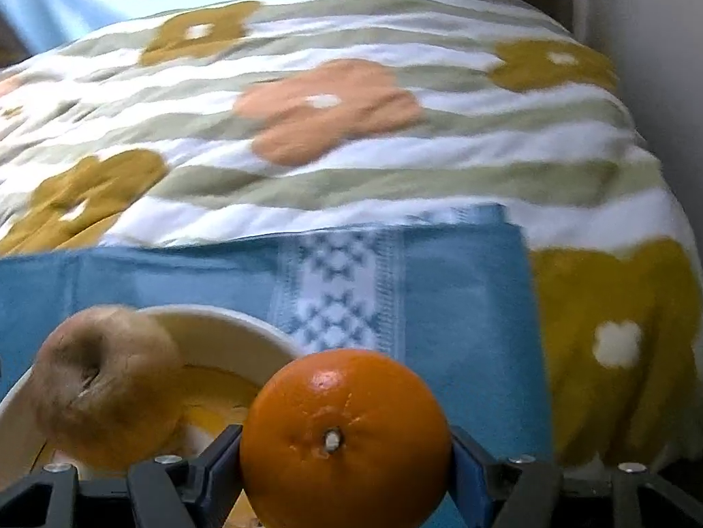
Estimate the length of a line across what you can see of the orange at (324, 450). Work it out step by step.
Real span ≈ 5.1 cm
Edges: (241, 438), (447, 469)
Span in pixels = √((447 − 241)² + (469 − 438)²) = 208 px
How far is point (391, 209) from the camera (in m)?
0.592
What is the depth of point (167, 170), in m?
0.689
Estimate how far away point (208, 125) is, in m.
0.735
